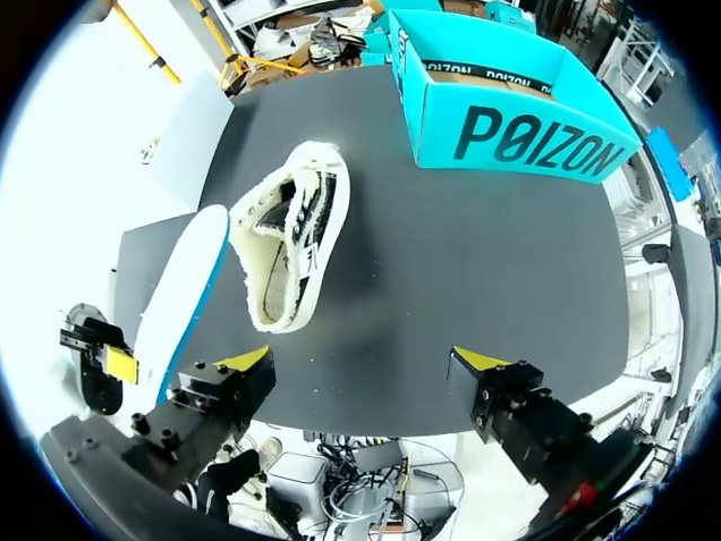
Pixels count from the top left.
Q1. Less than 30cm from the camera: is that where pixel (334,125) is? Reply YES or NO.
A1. NO

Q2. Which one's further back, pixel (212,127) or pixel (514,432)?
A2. Pixel (212,127)

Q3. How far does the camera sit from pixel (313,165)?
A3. Around 27.5cm

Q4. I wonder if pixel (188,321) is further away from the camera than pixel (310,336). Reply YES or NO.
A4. NO

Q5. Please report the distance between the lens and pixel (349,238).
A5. Around 31.1cm

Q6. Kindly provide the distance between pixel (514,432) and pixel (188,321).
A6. Around 17.2cm

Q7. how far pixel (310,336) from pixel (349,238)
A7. Around 13.7cm

